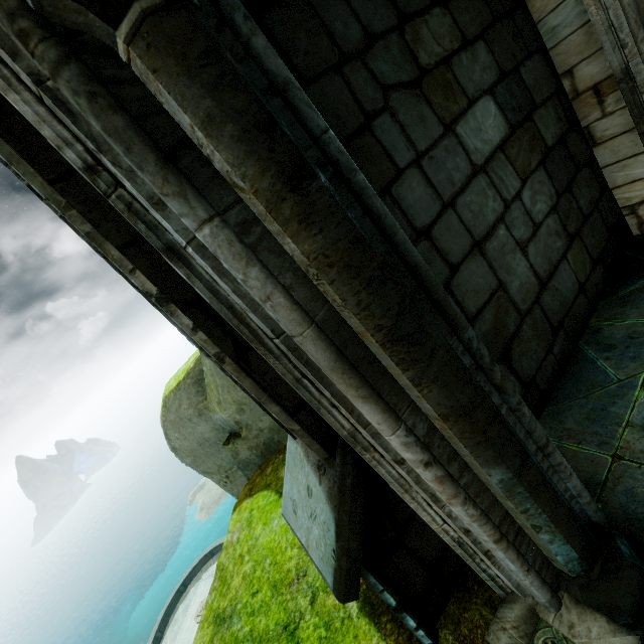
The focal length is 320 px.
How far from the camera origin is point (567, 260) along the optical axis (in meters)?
2.76

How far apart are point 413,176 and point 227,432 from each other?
4.18 meters

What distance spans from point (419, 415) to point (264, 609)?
230 centimetres

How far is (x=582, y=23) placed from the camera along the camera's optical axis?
2.54 meters

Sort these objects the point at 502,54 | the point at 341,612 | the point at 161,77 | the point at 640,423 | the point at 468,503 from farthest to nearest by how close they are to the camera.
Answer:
the point at 502,54
the point at 341,612
the point at 640,423
the point at 468,503
the point at 161,77

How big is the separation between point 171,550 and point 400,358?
99468mm

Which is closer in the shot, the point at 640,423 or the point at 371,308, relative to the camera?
the point at 371,308

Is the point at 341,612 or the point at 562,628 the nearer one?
the point at 562,628

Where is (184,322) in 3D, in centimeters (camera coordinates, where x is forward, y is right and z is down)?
(145, -62, 0)

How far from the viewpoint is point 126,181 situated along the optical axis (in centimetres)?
94

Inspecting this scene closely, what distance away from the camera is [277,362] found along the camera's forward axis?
46.8 inches

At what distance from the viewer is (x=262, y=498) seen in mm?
3336

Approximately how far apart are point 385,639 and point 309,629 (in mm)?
538

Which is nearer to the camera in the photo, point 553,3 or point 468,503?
point 468,503

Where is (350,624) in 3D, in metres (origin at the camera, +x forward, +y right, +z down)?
(2.17, 0.19, 2.04)

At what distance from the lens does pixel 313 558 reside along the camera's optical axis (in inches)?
71.3

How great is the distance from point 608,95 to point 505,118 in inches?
42.8

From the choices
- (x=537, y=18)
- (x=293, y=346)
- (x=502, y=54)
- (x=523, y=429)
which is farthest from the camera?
(x=537, y=18)

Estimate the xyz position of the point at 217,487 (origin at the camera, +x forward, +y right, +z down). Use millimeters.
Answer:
(67375, -21792, 34635)

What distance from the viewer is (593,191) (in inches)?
118

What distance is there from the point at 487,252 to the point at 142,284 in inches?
87.0

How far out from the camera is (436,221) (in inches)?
83.4

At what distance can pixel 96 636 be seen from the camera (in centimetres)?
7319
